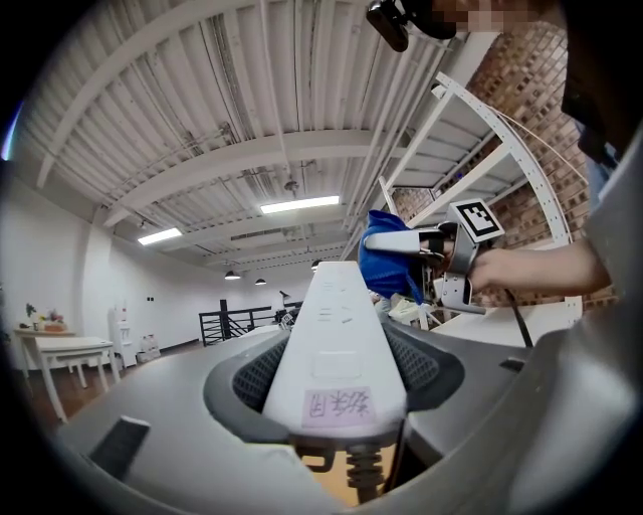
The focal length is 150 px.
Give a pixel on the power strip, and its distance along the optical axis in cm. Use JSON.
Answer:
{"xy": [337, 338], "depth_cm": 8.7}

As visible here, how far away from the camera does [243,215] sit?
2.890 metres

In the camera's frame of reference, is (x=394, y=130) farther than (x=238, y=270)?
No

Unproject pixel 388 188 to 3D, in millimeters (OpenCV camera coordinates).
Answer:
(501, -562, 1193)

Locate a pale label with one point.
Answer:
[340,406]

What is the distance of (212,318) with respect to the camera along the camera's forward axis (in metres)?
2.993

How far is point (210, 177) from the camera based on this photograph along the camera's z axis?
4.761 ft

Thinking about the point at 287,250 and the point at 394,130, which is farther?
the point at 287,250

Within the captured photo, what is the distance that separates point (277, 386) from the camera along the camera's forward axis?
5.5 cm

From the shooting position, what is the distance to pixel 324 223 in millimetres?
3817

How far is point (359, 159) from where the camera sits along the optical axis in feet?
6.817

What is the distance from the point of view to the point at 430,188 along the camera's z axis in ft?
4.172

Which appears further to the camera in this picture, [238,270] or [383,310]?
[238,270]

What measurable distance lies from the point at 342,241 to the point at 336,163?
2.486 meters

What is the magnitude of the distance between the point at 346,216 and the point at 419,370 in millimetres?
3348

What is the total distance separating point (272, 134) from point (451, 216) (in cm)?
208.6

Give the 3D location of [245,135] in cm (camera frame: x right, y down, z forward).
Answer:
(-97.9, -138.8, 136.8)

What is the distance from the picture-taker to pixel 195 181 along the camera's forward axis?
141.0cm

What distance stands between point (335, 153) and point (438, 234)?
72.16 inches
